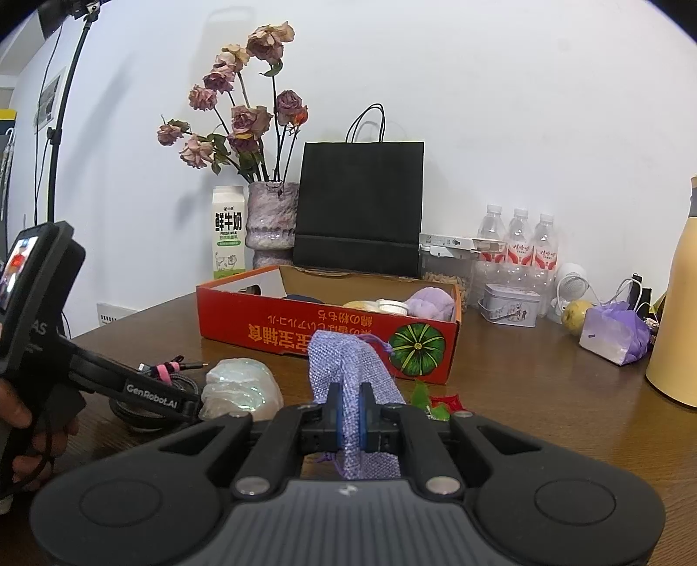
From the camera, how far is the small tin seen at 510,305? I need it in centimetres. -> ~54.8 centimetres
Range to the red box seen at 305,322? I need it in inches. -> ~14.0 inches
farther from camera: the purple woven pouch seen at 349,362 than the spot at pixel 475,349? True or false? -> false
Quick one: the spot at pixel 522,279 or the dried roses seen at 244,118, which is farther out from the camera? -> the spot at pixel 522,279
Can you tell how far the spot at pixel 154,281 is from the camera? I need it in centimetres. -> ~93.5 centimetres
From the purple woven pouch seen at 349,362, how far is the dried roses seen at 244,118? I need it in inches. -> ~22.1 inches
